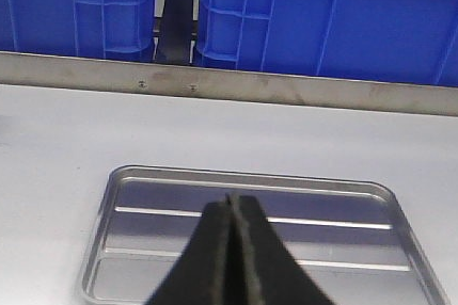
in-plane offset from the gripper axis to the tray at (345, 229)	right 9.0 centimeters, down 16.9 centimeters
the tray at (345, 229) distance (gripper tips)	31.3 centimeters
